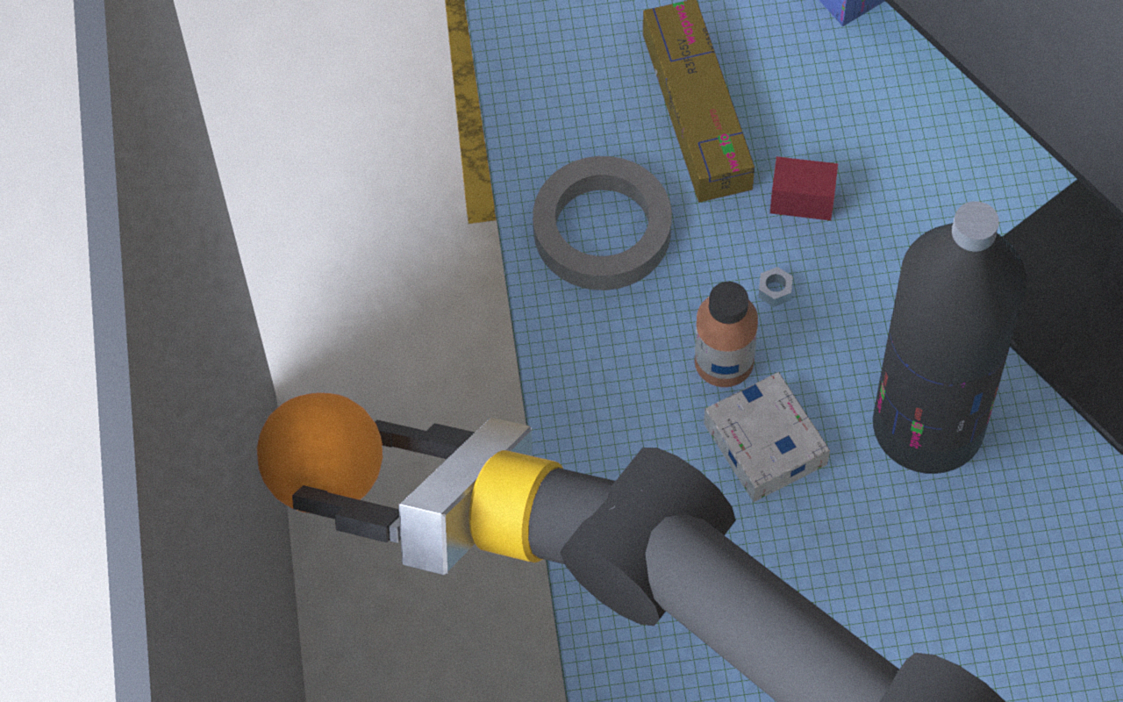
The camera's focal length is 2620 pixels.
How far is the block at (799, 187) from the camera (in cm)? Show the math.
Physical span ≈ 4.9 cm
Opposite edges: (773, 184), (834, 192)
Span in the image = sqrt((834 - 773)^2 + (192 - 184)^2) = 62 px
Depth = focal length * physical span / span in the image = 2620 * 4.9 / 62 = 207.1 cm
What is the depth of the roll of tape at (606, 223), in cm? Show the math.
Physical span ≈ 11.1 cm
Opposite edges: (532, 223), (670, 223)
Span in the image = 670 - 532 = 138 px
Depth = focal length * physical span / span in the image = 2620 * 11.1 / 138 = 210.7 cm
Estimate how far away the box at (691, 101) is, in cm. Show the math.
Physical span ≈ 5.2 cm
Opposite edges: (667, 110), (727, 90)
Span in the image = sqrt((727 - 667)^2 + (110 - 90)^2) = 63 px
Depth = focal length * physical span / span in the image = 2620 * 5.2 / 63 = 216.3 cm
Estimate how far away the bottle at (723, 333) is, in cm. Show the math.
Physical span ≈ 4.6 cm
Opposite edges: (696, 331), (755, 336)
Span in the image = sqrt((755 - 696)^2 + (336 - 331)^2) = 59 px
Depth = focal length * physical span / span in the image = 2620 * 4.6 / 59 = 204.3 cm
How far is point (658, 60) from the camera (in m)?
2.17
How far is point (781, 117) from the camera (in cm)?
218.1
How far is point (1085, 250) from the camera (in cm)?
210.4
